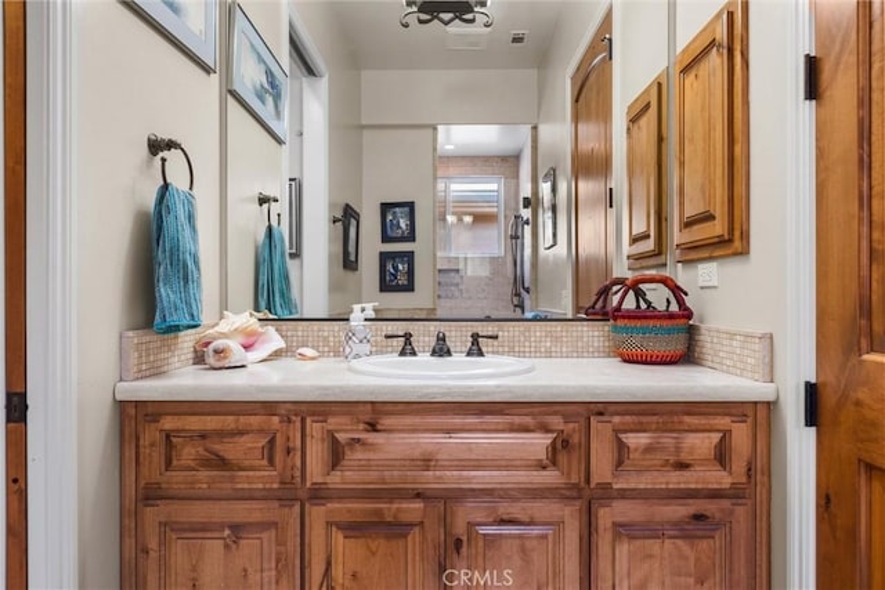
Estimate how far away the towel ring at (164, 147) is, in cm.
134.4
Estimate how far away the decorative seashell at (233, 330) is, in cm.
159.2
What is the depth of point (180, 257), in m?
1.301
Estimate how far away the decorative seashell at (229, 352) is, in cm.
144.8
